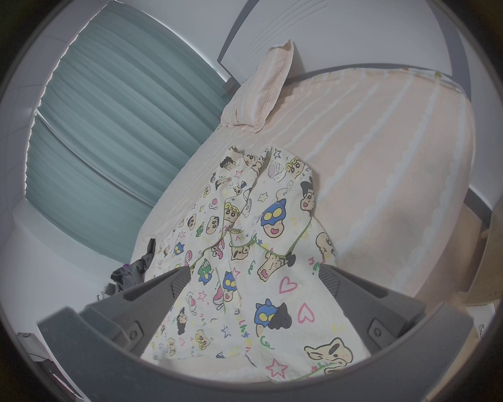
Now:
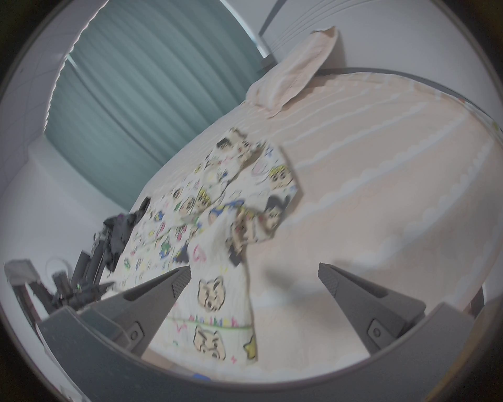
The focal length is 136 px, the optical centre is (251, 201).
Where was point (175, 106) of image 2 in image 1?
[152, 146]
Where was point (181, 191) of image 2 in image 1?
[195, 217]
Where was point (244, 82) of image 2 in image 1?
[212, 109]
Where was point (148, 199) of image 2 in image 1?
[153, 239]
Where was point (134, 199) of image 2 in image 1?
[130, 249]
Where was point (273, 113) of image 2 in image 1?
[259, 128]
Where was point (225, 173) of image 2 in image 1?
[244, 184]
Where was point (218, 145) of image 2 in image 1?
[222, 165]
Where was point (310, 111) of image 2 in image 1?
[292, 117]
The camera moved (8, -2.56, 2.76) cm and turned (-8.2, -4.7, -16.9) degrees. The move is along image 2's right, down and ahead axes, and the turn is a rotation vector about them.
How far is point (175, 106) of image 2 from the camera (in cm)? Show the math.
Match in image 1: (152, 146)
Lens distortion: too large to triangulate
Depth ≈ 117.8 cm
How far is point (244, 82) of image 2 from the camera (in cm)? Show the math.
Match in image 1: (212, 109)
Lens distortion: too large to triangulate
Depth ≈ 113.8 cm
